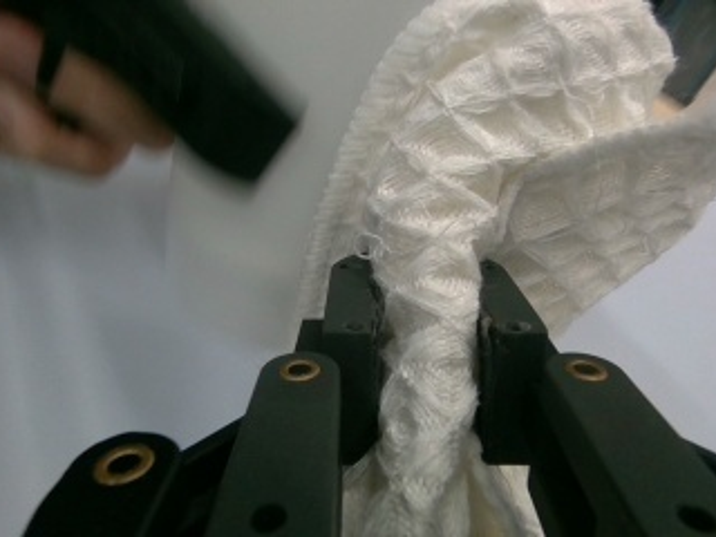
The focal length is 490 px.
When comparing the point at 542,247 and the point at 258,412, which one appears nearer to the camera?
the point at 258,412

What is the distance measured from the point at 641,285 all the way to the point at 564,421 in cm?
25.2

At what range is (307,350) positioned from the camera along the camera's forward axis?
83 millimetres

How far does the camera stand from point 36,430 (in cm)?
18.5

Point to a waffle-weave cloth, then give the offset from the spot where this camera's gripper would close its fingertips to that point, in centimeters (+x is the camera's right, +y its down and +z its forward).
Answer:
(506, 168), offset (1.7, -2.6, -1.6)

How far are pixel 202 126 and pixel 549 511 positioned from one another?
0.09m

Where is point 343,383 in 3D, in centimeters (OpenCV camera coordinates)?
(-0.2, 1.9, 7.9)

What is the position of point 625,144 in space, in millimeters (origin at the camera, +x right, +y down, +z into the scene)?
(55, -25, 97)

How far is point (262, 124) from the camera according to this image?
0.10 meters

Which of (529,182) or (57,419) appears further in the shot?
(57,419)

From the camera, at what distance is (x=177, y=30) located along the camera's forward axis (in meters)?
0.09

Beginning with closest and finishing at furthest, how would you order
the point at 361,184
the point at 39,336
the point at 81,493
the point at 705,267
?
the point at 81,493 → the point at 361,184 → the point at 39,336 → the point at 705,267

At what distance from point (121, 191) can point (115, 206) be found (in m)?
0.01

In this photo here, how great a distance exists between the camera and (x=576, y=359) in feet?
0.24

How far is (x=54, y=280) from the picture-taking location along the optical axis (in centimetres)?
22.8

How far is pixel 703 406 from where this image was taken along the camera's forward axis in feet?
0.75

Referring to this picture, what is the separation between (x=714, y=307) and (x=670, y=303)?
0.093ft

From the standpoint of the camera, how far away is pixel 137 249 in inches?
9.67
